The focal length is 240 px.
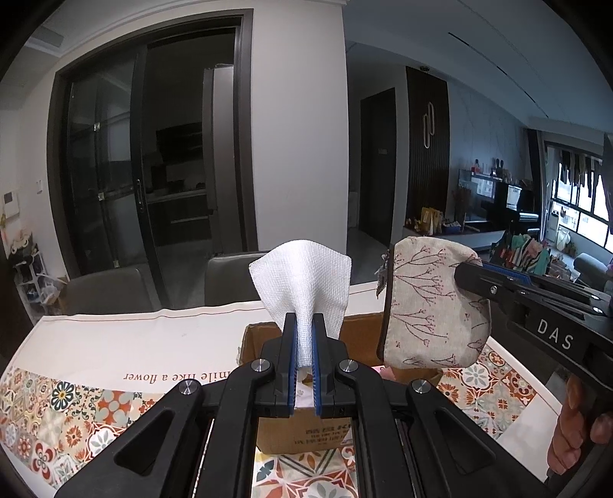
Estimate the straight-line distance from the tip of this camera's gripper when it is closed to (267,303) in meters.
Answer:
0.023

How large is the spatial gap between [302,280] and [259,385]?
7.3 cm

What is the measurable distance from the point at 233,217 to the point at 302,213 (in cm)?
44.2

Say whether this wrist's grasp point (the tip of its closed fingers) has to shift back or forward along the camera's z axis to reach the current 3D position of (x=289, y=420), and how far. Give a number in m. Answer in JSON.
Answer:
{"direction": "forward", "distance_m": 0.074}

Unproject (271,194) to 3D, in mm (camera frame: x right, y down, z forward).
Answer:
(-190, -388, 1329)

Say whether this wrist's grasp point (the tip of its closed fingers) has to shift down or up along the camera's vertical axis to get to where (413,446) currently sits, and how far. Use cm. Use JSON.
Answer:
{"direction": "down", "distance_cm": 2.0}

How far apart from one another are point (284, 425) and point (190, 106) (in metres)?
3.644

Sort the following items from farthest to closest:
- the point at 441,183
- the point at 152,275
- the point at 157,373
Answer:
the point at 441,183 > the point at 152,275 > the point at 157,373

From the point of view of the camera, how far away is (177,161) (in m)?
2.881

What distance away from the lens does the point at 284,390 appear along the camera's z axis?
70mm

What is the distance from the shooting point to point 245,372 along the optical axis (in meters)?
0.073

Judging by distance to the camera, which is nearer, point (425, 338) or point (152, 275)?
point (425, 338)

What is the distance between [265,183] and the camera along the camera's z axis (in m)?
1.297

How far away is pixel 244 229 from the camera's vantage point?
1.403 m

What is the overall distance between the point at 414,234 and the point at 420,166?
792mm

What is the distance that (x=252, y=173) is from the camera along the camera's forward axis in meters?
1.256

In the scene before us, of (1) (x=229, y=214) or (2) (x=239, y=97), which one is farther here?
(1) (x=229, y=214)

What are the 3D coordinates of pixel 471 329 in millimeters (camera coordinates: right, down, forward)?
(116, 48, 127)

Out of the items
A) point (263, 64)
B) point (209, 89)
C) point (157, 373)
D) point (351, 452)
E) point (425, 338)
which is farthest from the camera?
point (209, 89)

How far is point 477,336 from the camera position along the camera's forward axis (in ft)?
0.404

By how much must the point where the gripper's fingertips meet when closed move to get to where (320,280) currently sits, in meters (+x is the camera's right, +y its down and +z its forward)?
(0.010, -0.023, 0.009)

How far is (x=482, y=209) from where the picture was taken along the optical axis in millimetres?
2678

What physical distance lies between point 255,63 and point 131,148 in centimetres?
90.8

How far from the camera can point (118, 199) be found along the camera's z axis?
1179 millimetres

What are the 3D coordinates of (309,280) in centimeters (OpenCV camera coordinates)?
(0.3, 1.2, 13.6)

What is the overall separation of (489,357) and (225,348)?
60.3cm
